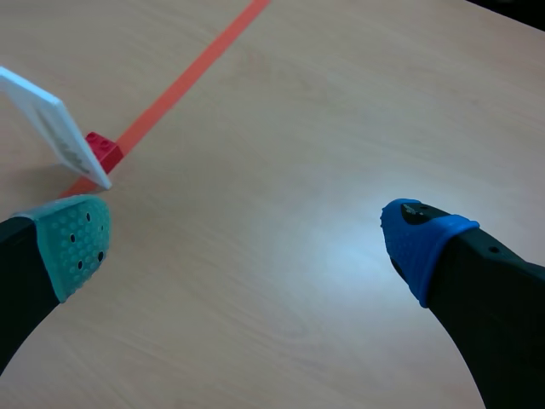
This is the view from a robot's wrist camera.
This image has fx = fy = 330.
How distant is the point at (386, 353) from the brick seen at (103, 152)?
31.3 centimetres
Less than 63 centimetres between the lens and the brick seen at (103, 152)?
yes
please estimate depth for the point at (100, 84)
37.1 centimetres
Determine whether the point at (256, 201) is located at a distance greater than 23 centimetres from the camera.
yes
how far away is the point at (226, 222) from the camera in this shot
31.6 centimetres
What distance is there between the point at (100, 84) and the point at (65, 308)?
24.3 centimetres
